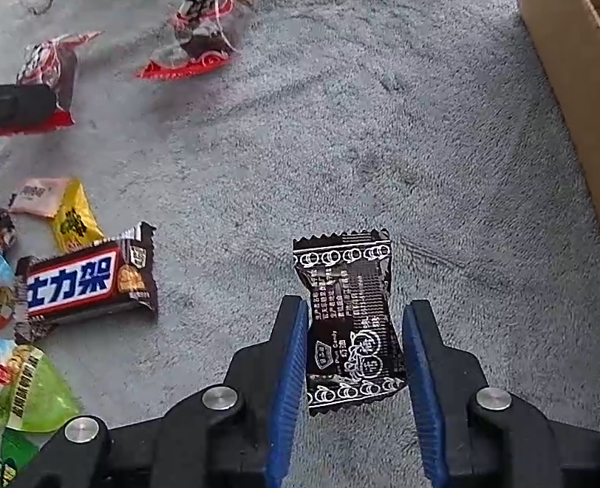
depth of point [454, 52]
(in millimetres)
192 mm
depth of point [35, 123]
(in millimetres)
194 mm
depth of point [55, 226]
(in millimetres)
197 mm
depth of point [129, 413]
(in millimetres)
163 mm
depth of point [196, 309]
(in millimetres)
173 mm
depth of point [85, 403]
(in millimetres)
168 mm
